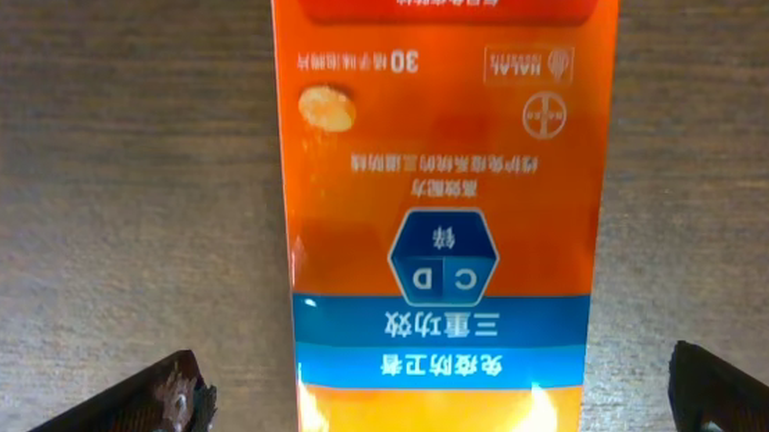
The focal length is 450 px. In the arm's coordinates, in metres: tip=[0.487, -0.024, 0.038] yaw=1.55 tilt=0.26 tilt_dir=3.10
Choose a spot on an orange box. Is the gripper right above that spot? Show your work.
Orange box: pixel (442, 172)
Going straight down, the gripper lands at: (415, 358)
Gap right in the picture ≈ 0.005 m
Gap up in the picture ≈ 0.042 m
Picture right, in the arm's axes = (cos(yaw), sin(yaw)) = (cos(1.55), sin(1.55)) = (0.021, 1.000)
Picture up, in the arm's axes = (-sin(yaw), cos(yaw)) = (-1.000, 0.021)
Move = gap right × picture right + gap up × picture up = 0.005 × (0.021, 1.000) + 0.042 × (-1.000, 0.021) = (-0.042, 0.006) m
Target = tip + move = (0.487, -0.024) + (-0.042, 0.006) = (0.445, -0.018) m
Distance to move = √((-0.042)² + 0.006²) = 0.042 m
Lined up (within 0.02 m)? 0.042 ≥ 0.02, so no
